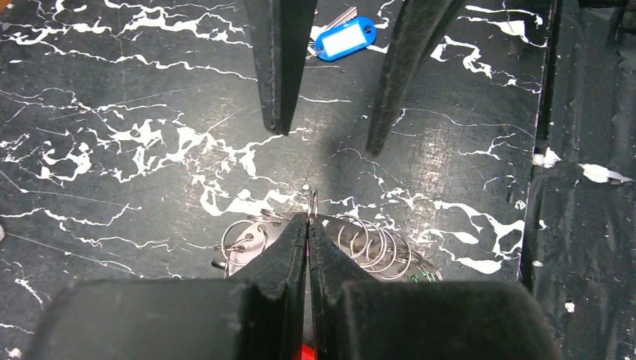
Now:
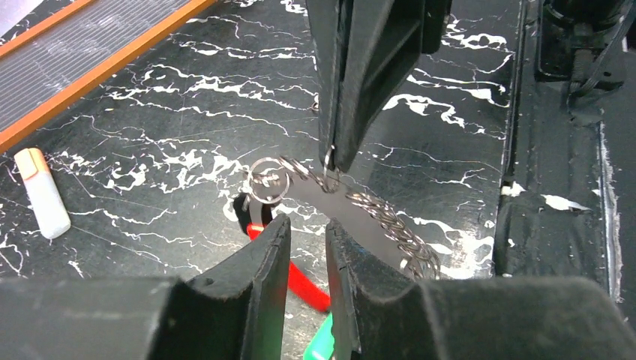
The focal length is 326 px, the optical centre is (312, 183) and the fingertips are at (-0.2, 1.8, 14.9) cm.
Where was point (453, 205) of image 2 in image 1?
[479, 182]
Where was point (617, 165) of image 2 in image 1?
out of view
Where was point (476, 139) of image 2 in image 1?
[506, 93]
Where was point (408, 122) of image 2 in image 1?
[423, 72]
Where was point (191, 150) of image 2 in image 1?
[145, 120]
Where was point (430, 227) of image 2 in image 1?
[454, 212]
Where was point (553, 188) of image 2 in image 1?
[591, 155]
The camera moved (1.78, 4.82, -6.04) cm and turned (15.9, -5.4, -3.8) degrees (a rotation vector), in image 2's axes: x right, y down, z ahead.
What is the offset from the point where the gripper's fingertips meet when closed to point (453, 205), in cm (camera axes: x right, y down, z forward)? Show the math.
Same point in image 1: (479, 182)
Lens distortion: small
Corrected for the turn = (479, 182) rotated by (-15.9, 5.4, 3.8) degrees = (525, 291)
Shift in y = 291 - 205 = 86 px
Pixels from centre = 291 - 183 = 108 px
Depth = (focal length · move down - pixels from centre · move ahead) / shift = (326 · 4.82 - 108 · (-6.04)) / 86 = (1571.32 - (-652.32)) / 86 = 2223.64 / 86 = 25.9 cm
Right of the camera ≈ 11.3 cm
Down from the camera ≈ 1.8 cm
From the fingertips = (right, down, depth) - fingertips = (11.3, 1.8, 25.9) - (-0.2, 1.8, 14.9) = (11.5, 0.0, 11.0) cm
Is that point where the fingertips would close? no
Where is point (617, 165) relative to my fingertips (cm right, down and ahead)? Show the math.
Same point in image 1: out of view, so can't triangulate
Depth by eye ≈ 25.2 cm
Right of the camera ≈ 24.0 cm
Down from the camera ≈ -1.4 cm
From the fingertips = (right, down, depth) - fingertips = (24.0, -1.4, 25.2) - (-0.2, 1.8, 14.9) = (24.2, -3.2, 10.3) cm
Is that point where the fingertips would close? no
